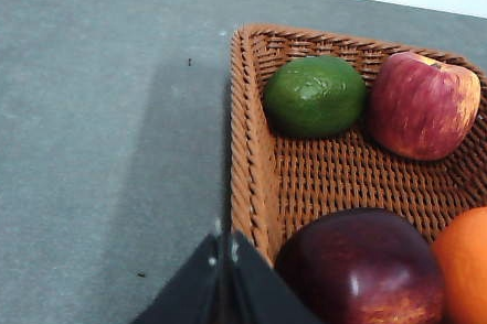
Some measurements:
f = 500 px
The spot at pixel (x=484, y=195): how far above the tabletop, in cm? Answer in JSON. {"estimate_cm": 2.3}
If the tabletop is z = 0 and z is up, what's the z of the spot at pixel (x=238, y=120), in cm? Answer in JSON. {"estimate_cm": 6.4}
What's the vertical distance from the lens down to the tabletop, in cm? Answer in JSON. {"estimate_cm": 20.7}
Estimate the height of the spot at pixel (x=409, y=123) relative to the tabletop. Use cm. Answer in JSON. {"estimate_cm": 4.9}
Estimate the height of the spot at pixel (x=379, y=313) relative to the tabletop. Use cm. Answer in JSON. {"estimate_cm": 5.8}
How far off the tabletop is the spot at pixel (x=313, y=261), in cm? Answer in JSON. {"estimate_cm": 6.0}
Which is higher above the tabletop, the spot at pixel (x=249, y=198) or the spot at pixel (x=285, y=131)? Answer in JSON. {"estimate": "spot at pixel (x=249, y=198)"}
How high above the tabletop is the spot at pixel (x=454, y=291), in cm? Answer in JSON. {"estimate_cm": 4.8}
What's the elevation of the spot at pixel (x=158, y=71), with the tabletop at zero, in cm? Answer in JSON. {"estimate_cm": 0.0}
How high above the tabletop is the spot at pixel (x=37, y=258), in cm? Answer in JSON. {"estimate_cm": 0.0}
